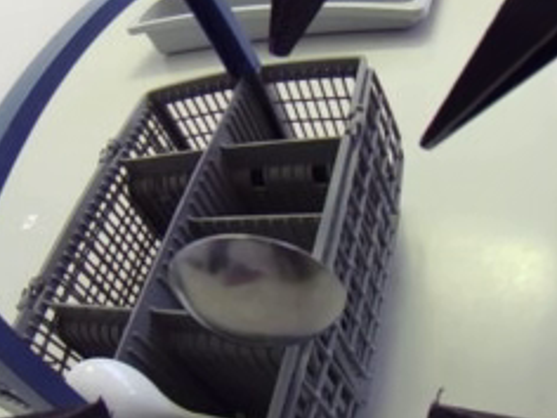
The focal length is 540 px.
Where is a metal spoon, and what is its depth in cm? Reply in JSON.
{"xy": [248, 282], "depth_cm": 13.4}
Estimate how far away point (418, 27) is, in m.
0.477
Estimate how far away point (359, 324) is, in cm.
23.9
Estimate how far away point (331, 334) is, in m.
0.213
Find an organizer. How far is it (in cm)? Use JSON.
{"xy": [253, 149], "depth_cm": 27.1}
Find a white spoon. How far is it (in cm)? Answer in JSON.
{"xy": [107, 379], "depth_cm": 19.7}
